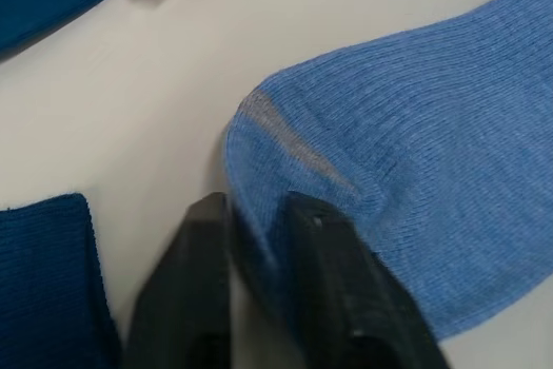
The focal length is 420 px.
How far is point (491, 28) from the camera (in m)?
0.141
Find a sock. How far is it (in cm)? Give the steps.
Location: (421, 131)
Opposite edges: (374, 41), (491, 315)
Size in the image = sqrt((491 - 374)^2 + (315 - 41)^2) = 298 px
True size: about 8.0 cm
Distance from the camera = focal length * true size / size in the image = 420 * 8.0 / 298 = 11.3 cm
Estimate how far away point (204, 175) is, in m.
0.107
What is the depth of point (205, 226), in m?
0.080
